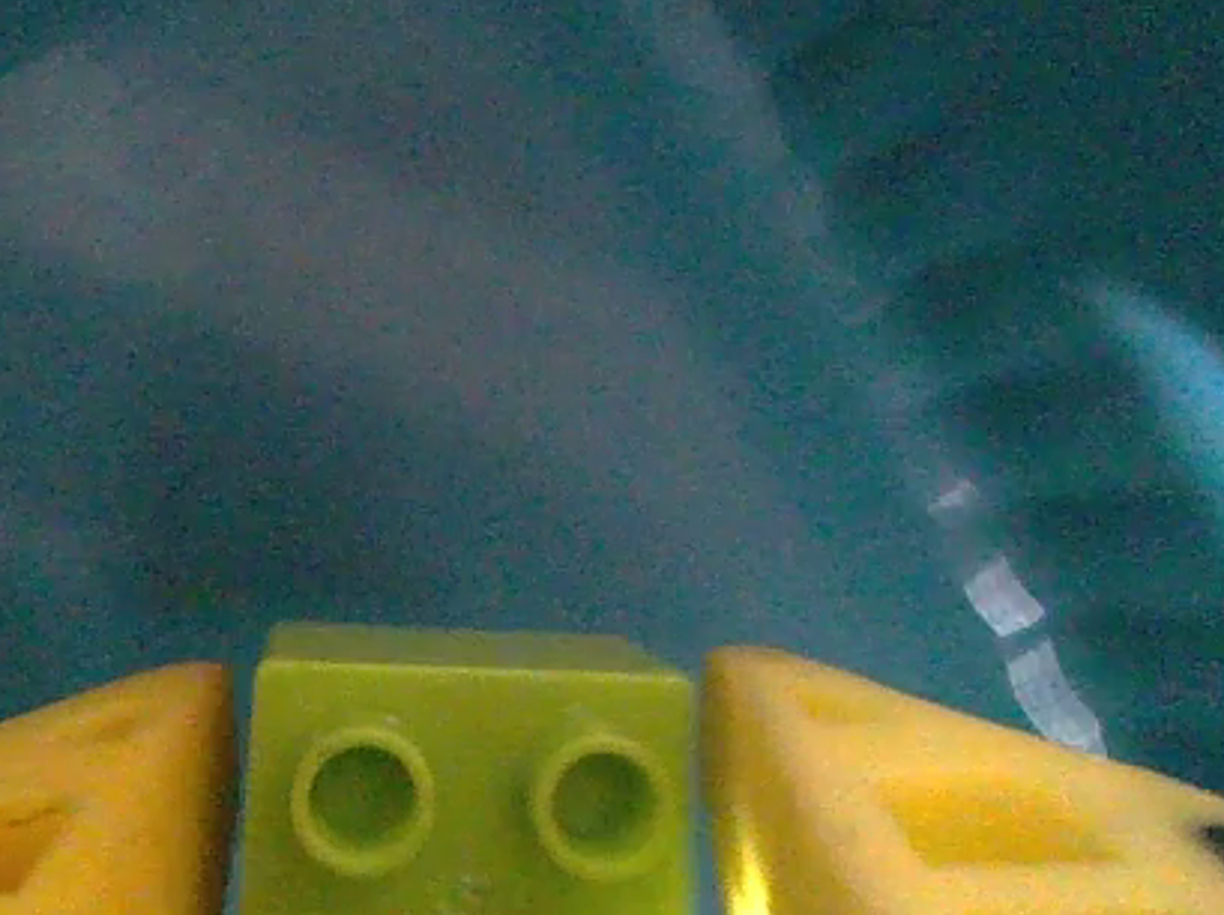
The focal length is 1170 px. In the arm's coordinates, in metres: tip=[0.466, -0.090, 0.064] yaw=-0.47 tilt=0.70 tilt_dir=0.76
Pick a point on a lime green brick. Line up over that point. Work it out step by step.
Lime green brick: pixel (468, 796)
Spot straight below the gripper: (469, 715)
Offset right in the picture ≈ -0.005 m
Offset up in the picture ≈ -0.003 m
Picture right, in the arm's axes = (cos(yaw), sin(yaw)) = (cos(-0.47), sin(-0.47)) = (0.892, -0.453)
Picture up, in the arm's axes = (-sin(yaw), cos(yaw)) = (0.453, 0.892)
Move = offset right × picture right + offset up × picture up = -0.005 × (0.892, -0.453) + (-0.003) × (0.453, 0.892) = (-0.006, 0.000) m
Target = tip + move = (0.466, -0.090) + (-0.006, 0.000) = (0.460, -0.090) m
Length of the move = √((-0.006)² + 0.000²) = 0.006 m
Already lined up (within 0.02 m)? 0.006 < 0.02, so yes
